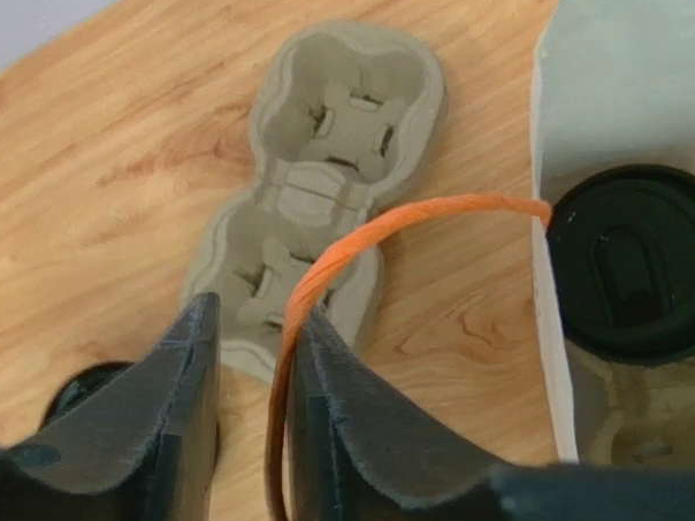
* **the spot at <638, 438> compared to the spot at <314, 341>, nearer:** the spot at <314, 341>
* **which farther the spot at <641, 182> or the spot at <514, 353>:** the spot at <514, 353>
* **the spot at <528, 9> depth (from camera):** 495 mm
* **distance camera to the spot at <634, 96>:** 291 mm
* **the spot at <5, 155> camera range:** 533 mm
